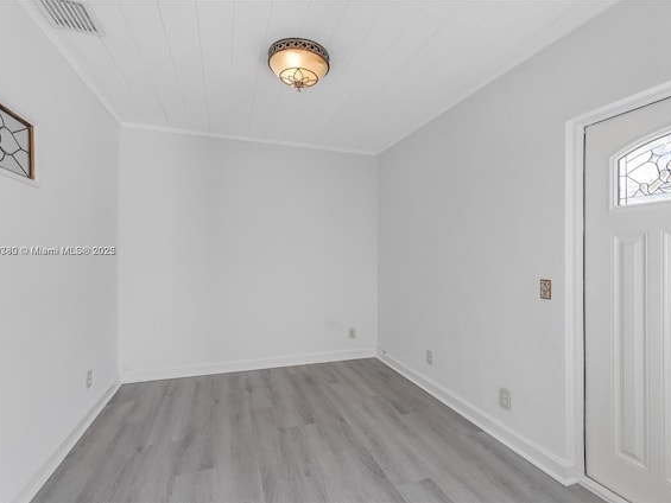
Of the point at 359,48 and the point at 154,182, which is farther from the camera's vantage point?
the point at 154,182

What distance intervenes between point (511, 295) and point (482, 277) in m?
0.28

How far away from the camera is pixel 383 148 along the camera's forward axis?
394cm

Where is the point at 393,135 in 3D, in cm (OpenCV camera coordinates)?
(63, -124, 352)

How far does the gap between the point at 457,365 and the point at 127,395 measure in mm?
2896

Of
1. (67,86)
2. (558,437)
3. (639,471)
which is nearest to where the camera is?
(639,471)

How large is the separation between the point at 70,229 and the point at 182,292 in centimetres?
134

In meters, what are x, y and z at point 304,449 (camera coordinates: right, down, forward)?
(-0.20, 1.30, 2.18)

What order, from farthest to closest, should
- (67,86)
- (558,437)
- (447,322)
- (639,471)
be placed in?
(447,322) → (67,86) → (558,437) → (639,471)

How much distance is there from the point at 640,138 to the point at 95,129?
3578 mm

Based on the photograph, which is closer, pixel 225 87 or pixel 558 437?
pixel 558 437

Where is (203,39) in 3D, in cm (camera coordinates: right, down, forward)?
(-76, -123, 194)

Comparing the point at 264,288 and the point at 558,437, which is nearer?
the point at 558,437

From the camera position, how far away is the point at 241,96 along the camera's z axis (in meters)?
2.68

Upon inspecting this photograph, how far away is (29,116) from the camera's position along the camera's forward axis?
5.83 ft

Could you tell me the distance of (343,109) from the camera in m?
2.91

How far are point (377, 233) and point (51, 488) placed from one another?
3.44 meters

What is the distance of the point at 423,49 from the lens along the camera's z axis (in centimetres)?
201

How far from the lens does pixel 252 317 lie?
368 cm

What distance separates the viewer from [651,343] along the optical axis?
1.52 metres

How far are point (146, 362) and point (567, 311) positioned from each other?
3605 mm

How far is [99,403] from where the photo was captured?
270 centimetres

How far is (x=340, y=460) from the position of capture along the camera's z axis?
2046 mm
